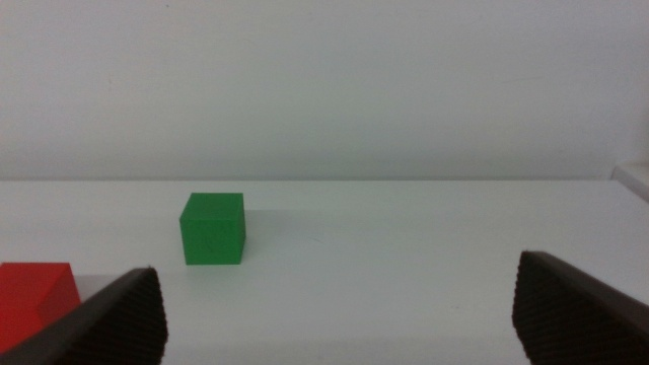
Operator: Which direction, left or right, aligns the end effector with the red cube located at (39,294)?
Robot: Left
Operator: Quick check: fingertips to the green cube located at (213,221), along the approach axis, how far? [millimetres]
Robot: 275 mm
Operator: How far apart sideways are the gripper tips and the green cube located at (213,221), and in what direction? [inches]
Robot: Left by 4.2 in
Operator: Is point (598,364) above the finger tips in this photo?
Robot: No
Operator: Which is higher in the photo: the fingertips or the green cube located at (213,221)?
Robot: The green cube located at (213,221)
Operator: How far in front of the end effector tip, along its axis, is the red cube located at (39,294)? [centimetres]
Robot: 16.5 cm
